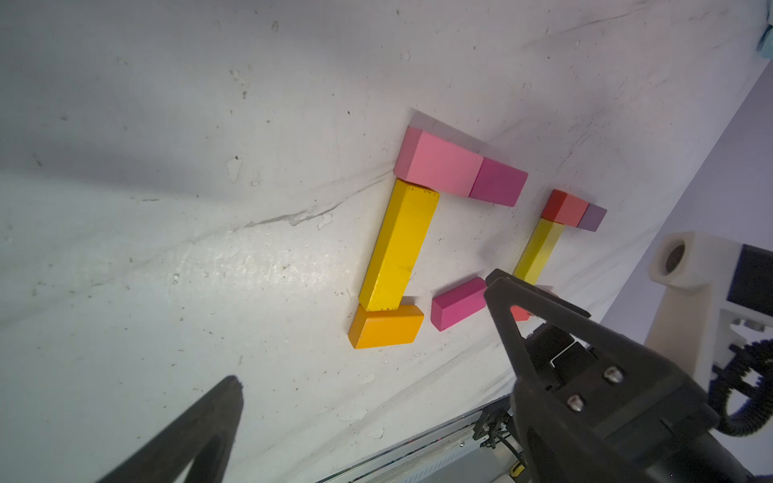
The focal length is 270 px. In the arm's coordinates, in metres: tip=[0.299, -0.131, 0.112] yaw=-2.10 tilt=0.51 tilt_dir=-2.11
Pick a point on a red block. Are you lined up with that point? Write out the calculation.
Red block: at (565, 207)
Going straight down, the gripper lands at: (304, 258)
Gap right in the picture ≈ 0.264 m
Gap up in the picture ≈ -0.014 m (as if seen from straight overhead; perspective puts the point's pixel above the landing spot)
Picture right, in the arm's axes = (cos(yaw), sin(yaw)) = (cos(-2.10), sin(-2.10)) = (-0.505, -0.863)
Picture up, in the arm's axes = (-sin(yaw), cos(yaw)) = (0.863, -0.505)
Move = gap right × picture right + gap up × picture up = 0.264 × (-0.505, -0.863) + (-0.014) × (0.863, -0.505) = (-0.145, -0.221) m
Target = tip + move = (0.299, -0.131) + (-0.145, -0.221) = (0.154, -0.352) m
Length of the move = √((-0.145)² + (-0.221)²) = 0.264 m
Lined up (within 0.02 m)? 0.264 ≥ 0.02, so no
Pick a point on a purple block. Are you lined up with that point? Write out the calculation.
Purple block: at (591, 217)
Going straight down, the gripper lands at: (304, 258)
Gap right in the picture ≈ 0.335 m
Gap up in the picture ≈ -0.040 m (as if seen from straight overhead; perspective puts the point's pixel above the landing spot)
Picture right, in the arm's axes = (cos(yaw), sin(yaw)) = (cos(-2.10), sin(-2.10)) = (-0.505, -0.863)
Picture up, in the arm's axes = (-sin(yaw), cos(yaw)) = (0.863, -0.505)
Move = gap right × picture right + gap up × picture up = 0.335 × (-0.505, -0.863) + (-0.040) × (0.863, -0.505) = (-0.204, -0.269) m
Target = tip + move = (0.299, -0.131) + (-0.204, -0.269) = (0.095, -0.400) m
Length of the move = √((-0.204)² + (-0.269)²) = 0.338 m
Lined up (within 0.02 m)? 0.338 ≥ 0.02, so no
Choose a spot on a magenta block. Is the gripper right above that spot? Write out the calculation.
Magenta block: at (497, 184)
Going straight down, the gripper lands at: (304, 258)
Gap right in the picture ≈ 0.149 m
Gap up in the picture ≈ 0.027 m
Picture right, in the arm's axes = (cos(yaw), sin(yaw)) = (cos(-2.10), sin(-2.10)) = (-0.505, -0.863)
Picture up, in the arm's axes = (-sin(yaw), cos(yaw)) = (0.863, -0.505)
Move = gap right × picture right + gap up × picture up = 0.149 × (-0.505, -0.863) + 0.027 × (0.863, -0.505) = (-0.052, -0.142) m
Target = tip + move = (0.299, -0.131) + (-0.052, -0.142) = (0.247, -0.273) m
Length of the move = √((-0.052)² + (-0.142)²) = 0.151 m
Lined up (within 0.02 m)? 0.151 ≥ 0.02, so no
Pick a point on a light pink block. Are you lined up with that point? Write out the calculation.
Light pink block: at (439, 167)
Going straight down, the gripper lands at: (304, 258)
Gap right in the picture ≈ 0.087 m
Gap up in the picture ≈ 0.047 m
Picture right, in the arm's axes = (cos(yaw), sin(yaw)) = (cos(-2.10), sin(-2.10)) = (-0.505, -0.863)
Picture up, in the arm's axes = (-sin(yaw), cos(yaw)) = (0.863, -0.505)
Move = gap right × picture right + gap up × picture up = 0.087 × (-0.505, -0.863) + 0.047 × (0.863, -0.505) = (-0.003, -0.099) m
Target = tip + move = (0.299, -0.131) + (-0.003, -0.099) = (0.296, -0.230) m
Length of the move = √((-0.003)² + (-0.099)²) = 0.099 m
Lined up (within 0.02 m)? 0.099 ≥ 0.02, so no
